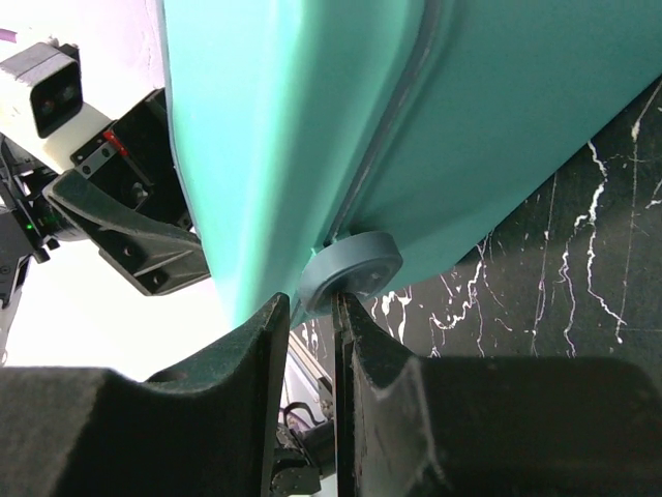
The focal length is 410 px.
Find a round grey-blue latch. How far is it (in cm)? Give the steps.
Position in the image: (357, 264)
Endpoints: (298, 291), (398, 251)
Apparent span = √((398 − 298)² + (291 − 251)²) = 108 px
Real span ≈ 3.8 cm
Depth = focal length × real span / apparent span = 410 × 3.8 / 108 = 14.4 cm
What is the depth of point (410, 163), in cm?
13.2
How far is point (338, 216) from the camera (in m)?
0.135
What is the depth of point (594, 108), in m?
0.152
